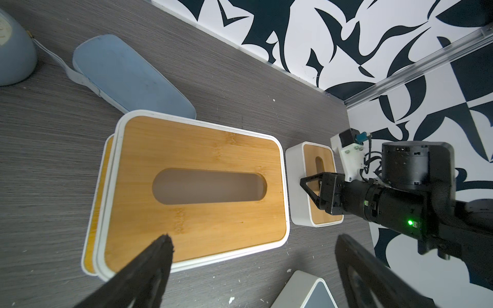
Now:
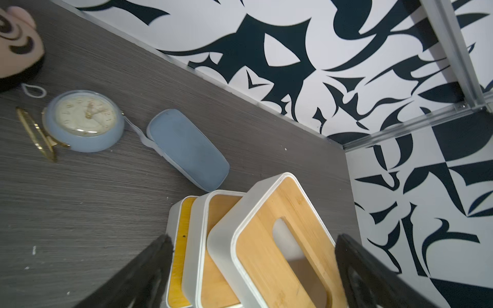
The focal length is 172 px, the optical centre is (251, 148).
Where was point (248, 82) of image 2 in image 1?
[222, 16]
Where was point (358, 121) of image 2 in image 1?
[361, 65]
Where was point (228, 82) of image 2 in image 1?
[197, 17]
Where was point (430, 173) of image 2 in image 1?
[446, 118]
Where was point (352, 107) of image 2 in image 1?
[353, 44]
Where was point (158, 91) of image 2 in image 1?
[94, 18]
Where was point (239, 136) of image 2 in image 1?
[213, 82]
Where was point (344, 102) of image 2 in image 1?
[343, 37]
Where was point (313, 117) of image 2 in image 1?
[308, 64]
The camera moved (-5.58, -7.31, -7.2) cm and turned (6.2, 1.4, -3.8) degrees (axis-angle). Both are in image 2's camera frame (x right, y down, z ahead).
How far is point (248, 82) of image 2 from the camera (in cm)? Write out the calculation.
Same point in image 1: (222, 16)
Lens distortion: small, but non-square pixels can throw off triangulation
Depth ≈ 52.0 cm
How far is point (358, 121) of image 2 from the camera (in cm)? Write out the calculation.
Same point in image 1: (361, 65)
Lens distortion: small, but non-square pixels can throw off triangulation
Depth ≈ 69.3 cm
